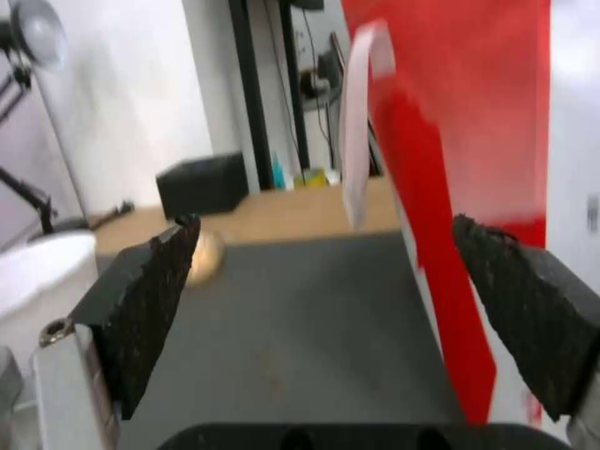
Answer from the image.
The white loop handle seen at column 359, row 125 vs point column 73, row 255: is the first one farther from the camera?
No.

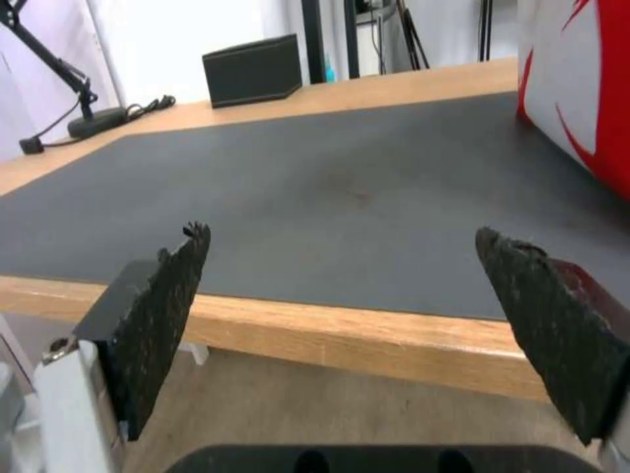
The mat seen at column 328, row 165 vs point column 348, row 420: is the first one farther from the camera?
No.

